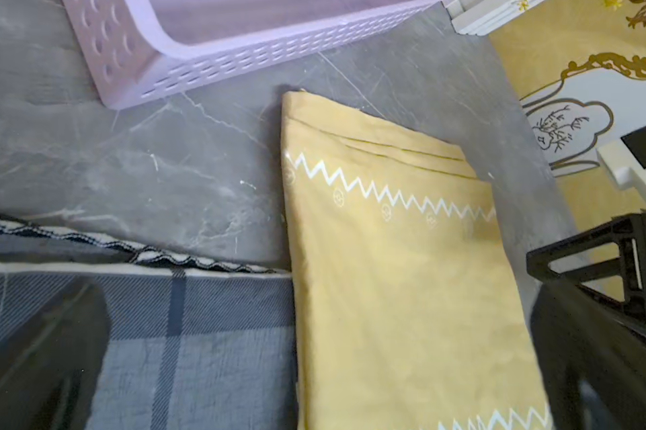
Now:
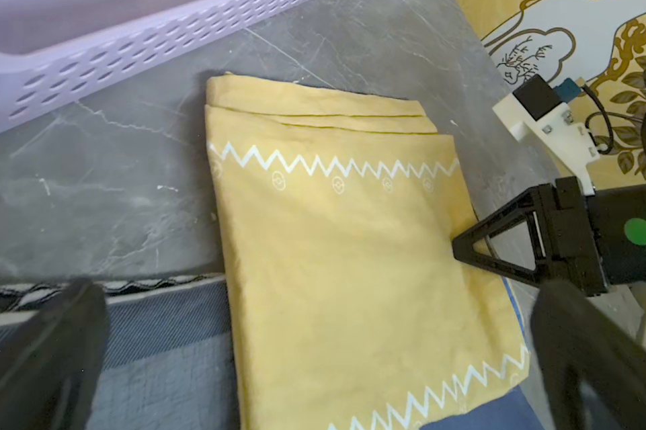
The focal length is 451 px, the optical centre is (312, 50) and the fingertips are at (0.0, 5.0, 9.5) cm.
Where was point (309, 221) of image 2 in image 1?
[362, 240]
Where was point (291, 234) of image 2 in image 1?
[347, 248]
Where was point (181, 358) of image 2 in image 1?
[253, 339]
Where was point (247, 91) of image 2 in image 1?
[318, 110]
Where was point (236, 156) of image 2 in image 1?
[306, 167]
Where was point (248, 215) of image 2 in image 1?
[314, 223]
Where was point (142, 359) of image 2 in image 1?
[223, 332]
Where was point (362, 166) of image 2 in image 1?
[408, 199]
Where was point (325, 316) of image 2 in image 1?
[372, 331]
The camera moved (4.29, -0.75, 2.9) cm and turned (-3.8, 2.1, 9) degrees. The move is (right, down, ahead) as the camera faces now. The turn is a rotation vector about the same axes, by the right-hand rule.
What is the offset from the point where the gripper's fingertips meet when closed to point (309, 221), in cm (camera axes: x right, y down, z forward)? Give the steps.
Same point in image 1: (362, 240)
Lens distortion: small
With the camera's turn undone = (362, 240) rotated by (3.8, -2.1, -9) degrees = (370, 197)
Shift in x = 370 − 309 = 61 px
Pixels from centre = 370 − 312 = 58 px
Depth = (focal length × move right − pixels from centre × move ahead) / shift = (451 × 4.29 − 58 × 2.9) / 61 = (1934.79 − 168.2) / 61 = 1766.59 / 61 = 29.0 cm
Right of the camera ≈ -0.2 cm
Down from the camera ≈ 10.3 cm
Offset = (right, down, depth) − fingertips = (-0.2, 10.3, 29.0) − (0.0, 5.0, 9.5) = (-0.2, 5.3, 19.5) cm
Between the fingers? no
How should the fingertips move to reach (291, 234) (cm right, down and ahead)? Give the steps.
Same point in image 1: (347, 248)
Lens distortion: small
With the camera's turn undone = (347, 248) rotated by (3.8, -2.1, -9) degrees = (357, 206)
Shift in x = 357 − 291 = 66 px
Pixels from centre = 357 − 312 = 45 px
Depth = (focal length × move right − pixels from centre × move ahead) / shift = (451 × 4.29 − 45 × 2.9) / 66 = (1934.79 − 130.5) / 66 = 1804.29 / 66 = 27.3 cm
Right of the camera ≈ -1.3 cm
Down from the camera ≈ 10.4 cm
Offset = (right, down, depth) − fingertips = (-1.3, 10.4, 27.3) − (0.0, 5.0, 9.5) = (-1.3, 5.4, 17.8) cm
Between the fingers? no
